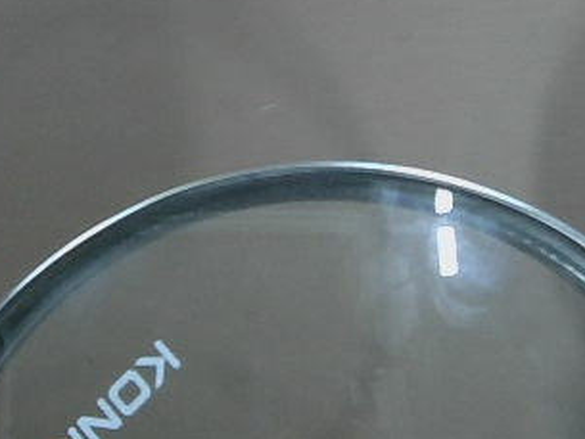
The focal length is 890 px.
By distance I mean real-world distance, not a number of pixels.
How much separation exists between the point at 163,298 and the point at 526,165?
144 mm

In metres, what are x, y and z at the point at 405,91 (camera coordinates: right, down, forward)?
(0.037, -0.043, 0.293)

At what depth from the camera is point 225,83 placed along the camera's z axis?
29.2 centimetres

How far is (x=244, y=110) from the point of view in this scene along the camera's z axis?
0.293 meters

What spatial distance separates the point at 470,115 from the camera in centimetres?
29.4

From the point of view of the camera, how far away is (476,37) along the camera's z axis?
11.48 inches

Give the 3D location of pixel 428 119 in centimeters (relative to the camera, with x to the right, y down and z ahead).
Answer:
(4.5, -3.3, 29.4)

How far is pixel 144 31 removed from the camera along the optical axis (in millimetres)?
290

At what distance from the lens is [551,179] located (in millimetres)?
295

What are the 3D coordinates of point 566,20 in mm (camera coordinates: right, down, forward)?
(90, -66, 291)

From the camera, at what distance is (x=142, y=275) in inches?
7.97

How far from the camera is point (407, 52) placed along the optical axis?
0.957 ft

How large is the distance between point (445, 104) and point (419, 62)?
0.017m

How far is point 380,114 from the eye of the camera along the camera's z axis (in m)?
0.293
